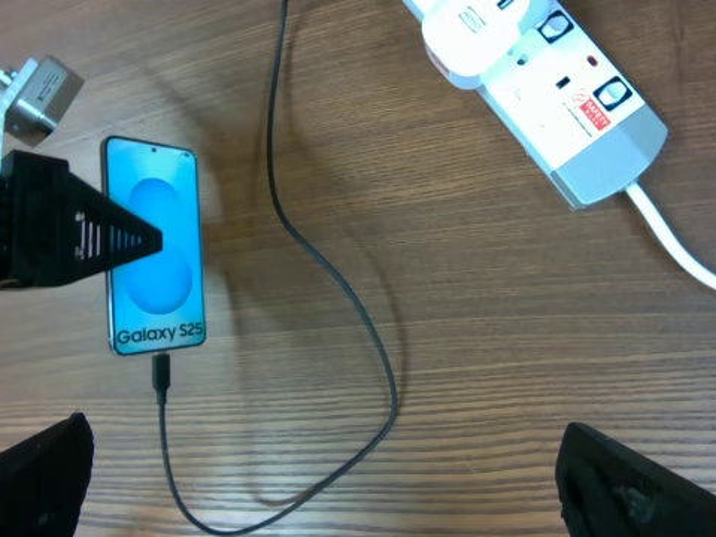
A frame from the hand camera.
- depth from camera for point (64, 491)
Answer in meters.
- 0.082 m
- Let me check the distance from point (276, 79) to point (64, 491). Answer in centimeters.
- 33.4 cm
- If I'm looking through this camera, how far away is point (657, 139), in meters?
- 0.296 m
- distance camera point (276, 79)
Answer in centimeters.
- 36.2 cm
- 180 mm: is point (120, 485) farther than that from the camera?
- yes
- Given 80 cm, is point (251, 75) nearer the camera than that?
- yes
